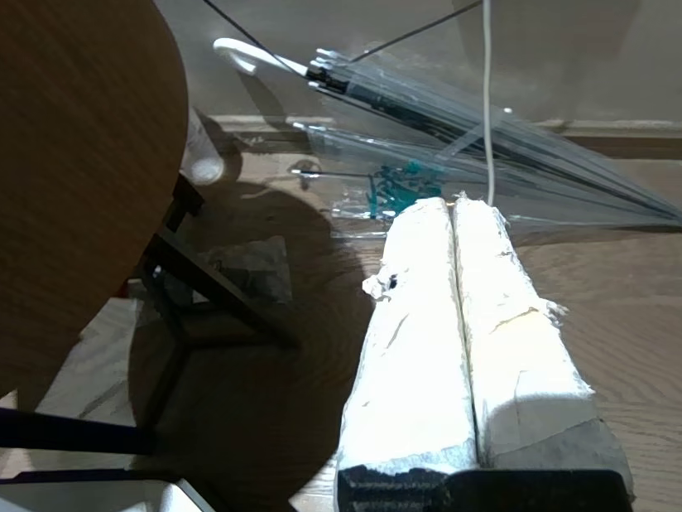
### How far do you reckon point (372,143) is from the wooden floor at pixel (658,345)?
47.8 cm

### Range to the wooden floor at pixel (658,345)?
68.2 cm

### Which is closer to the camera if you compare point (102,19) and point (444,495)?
point (444,495)

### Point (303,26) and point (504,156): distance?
29.8 cm

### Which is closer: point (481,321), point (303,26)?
point (481,321)

